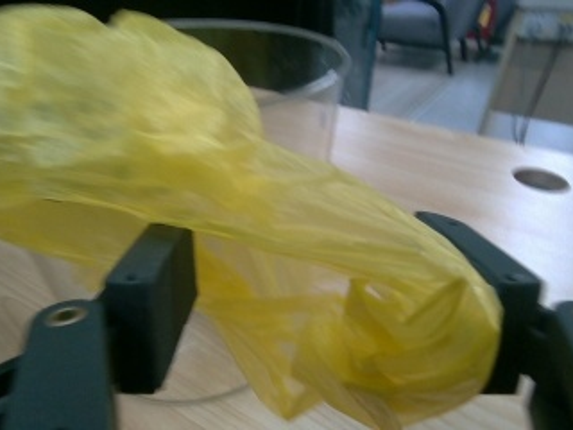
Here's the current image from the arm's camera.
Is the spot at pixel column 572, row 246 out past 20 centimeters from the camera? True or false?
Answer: True.
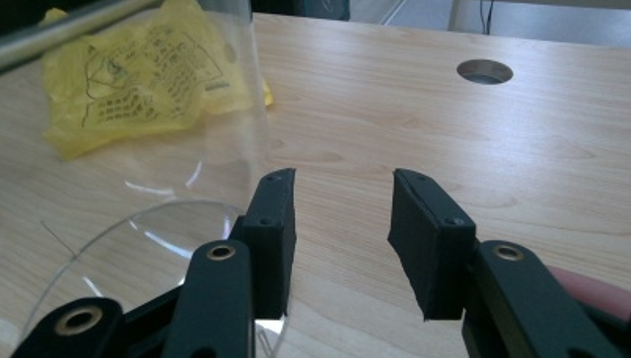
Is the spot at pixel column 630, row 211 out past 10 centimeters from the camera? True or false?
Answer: True.
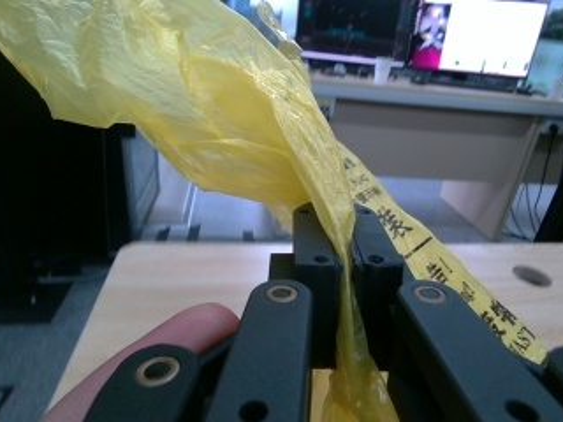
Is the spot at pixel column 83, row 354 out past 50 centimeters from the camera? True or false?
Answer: False.
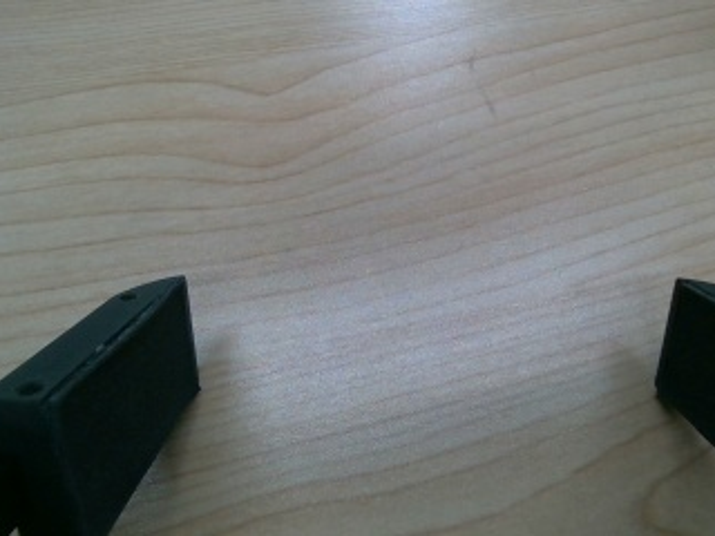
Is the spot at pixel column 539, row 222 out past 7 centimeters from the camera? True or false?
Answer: True.
